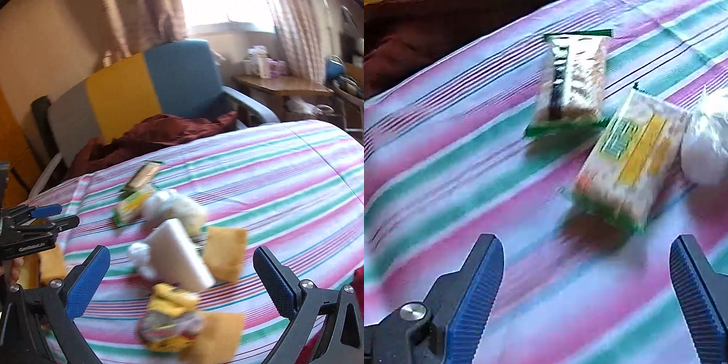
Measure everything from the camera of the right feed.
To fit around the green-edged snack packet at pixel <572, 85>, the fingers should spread 0.052 meters.
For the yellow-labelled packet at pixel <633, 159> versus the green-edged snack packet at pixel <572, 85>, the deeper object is the green-edged snack packet.
